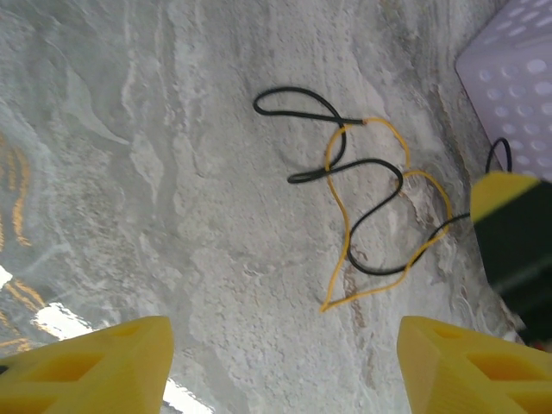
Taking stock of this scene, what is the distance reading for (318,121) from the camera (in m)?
0.20

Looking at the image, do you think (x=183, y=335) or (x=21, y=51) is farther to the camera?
(x=183, y=335)

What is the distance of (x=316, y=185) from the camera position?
0.20m

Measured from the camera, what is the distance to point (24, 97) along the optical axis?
13.6 centimetres

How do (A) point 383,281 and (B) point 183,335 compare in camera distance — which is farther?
(A) point 383,281

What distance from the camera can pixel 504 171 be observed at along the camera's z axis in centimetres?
26.8

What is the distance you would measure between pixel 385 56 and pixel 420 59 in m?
0.03

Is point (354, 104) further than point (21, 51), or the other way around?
point (354, 104)

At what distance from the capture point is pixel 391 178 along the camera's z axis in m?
0.23

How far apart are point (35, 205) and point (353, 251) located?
0.17 m

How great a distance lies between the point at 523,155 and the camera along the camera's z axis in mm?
241

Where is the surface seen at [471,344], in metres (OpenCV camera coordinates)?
(0.041, 0.030, 0.072)

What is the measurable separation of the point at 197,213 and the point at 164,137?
41 mm

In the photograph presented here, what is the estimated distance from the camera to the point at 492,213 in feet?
0.55

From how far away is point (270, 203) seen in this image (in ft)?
0.62

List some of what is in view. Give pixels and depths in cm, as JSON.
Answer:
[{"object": "desk", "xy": [172, 172], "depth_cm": 16.6}, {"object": "lilac basket", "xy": [517, 69], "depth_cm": 19.6}]

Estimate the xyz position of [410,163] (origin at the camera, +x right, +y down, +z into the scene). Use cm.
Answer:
(8.9, -3.0, 23.1)

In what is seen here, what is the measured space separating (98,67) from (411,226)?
0.689ft
